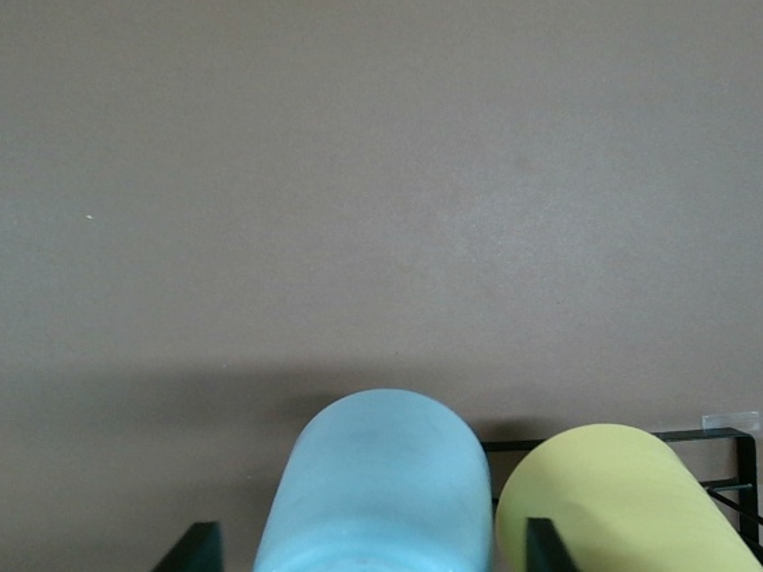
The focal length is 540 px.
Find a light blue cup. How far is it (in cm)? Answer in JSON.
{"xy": [372, 565], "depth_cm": 12.0}
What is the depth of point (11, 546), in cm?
27.6
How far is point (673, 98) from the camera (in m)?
0.275
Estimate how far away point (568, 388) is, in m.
0.281
